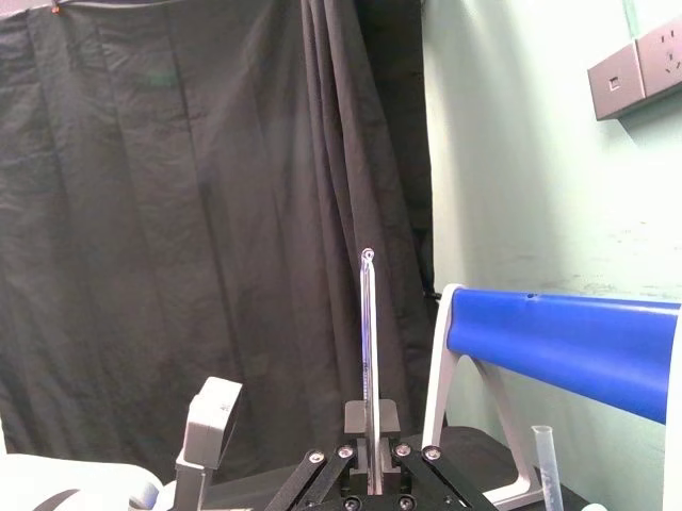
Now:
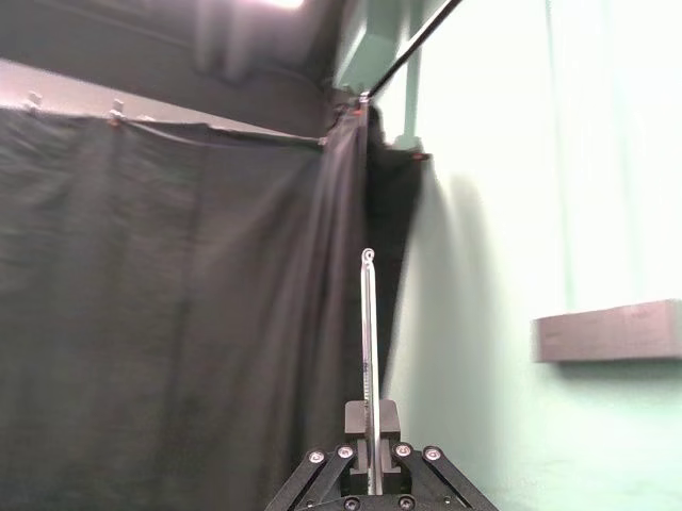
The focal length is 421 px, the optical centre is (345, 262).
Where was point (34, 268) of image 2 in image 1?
[48, 192]
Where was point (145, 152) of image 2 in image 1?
[102, 33]
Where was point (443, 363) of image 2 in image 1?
[489, 171]
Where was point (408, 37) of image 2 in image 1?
out of view
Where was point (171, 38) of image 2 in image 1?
out of view
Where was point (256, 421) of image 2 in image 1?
[309, 279]
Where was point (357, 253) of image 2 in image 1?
[362, 68]
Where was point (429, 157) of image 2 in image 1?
out of view
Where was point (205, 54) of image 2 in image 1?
out of view
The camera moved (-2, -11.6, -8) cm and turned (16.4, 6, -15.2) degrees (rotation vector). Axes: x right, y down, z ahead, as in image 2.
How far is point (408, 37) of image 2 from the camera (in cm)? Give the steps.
In image 1: out of view, so can't triangulate
Estimated depth ≈ 197.8 cm
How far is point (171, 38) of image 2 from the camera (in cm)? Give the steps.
In image 1: out of view, so can't triangulate
Estimated depth ≈ 303.6 cm
